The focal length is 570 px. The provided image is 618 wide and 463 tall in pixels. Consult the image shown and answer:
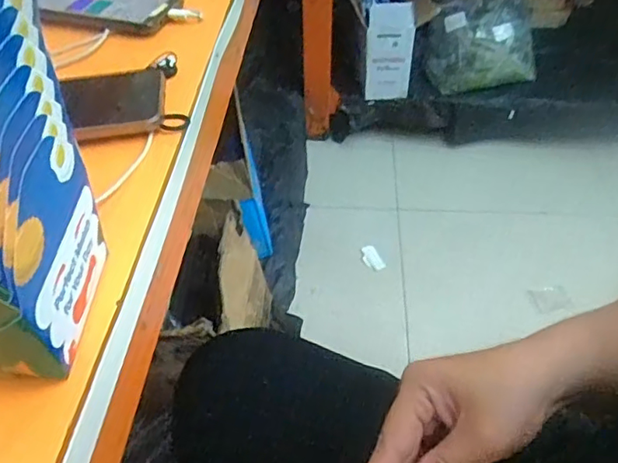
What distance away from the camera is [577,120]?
1.515 m

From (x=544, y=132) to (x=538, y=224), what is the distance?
0.878 ft

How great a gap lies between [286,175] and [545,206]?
0.695 m

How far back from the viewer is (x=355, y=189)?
153.1 cm

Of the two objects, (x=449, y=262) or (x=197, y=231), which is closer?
(x=197, y=231)

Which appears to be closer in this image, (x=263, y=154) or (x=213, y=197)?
(x=213, y=197)

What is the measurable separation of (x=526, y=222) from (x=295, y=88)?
76.6 centimetres

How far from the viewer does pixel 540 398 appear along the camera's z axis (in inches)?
12.28

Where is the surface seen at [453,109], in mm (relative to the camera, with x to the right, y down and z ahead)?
(411, -346, 1588)

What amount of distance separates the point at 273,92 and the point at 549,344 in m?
1.406

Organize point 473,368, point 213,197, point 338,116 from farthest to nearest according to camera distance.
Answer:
1. point 338,116
2. point 213,197
3. point 473,368

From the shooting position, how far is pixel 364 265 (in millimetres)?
1441

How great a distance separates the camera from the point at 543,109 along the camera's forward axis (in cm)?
150.7

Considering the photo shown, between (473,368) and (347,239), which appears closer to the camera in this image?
(473,368)

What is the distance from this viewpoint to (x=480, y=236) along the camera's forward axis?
1508mm

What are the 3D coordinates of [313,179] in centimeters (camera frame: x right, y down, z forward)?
(1.3, -14.0, 152.6)

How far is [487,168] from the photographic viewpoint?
1.566 metres

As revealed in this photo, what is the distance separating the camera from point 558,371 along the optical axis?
320 mm

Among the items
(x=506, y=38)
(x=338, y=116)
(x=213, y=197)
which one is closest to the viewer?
(x=213, y=197)

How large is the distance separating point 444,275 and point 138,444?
852mm

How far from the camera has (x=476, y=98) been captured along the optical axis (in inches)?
61.37

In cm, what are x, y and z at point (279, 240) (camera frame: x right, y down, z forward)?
(-6.6, 2.0, 126.6)

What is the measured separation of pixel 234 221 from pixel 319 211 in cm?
49.9
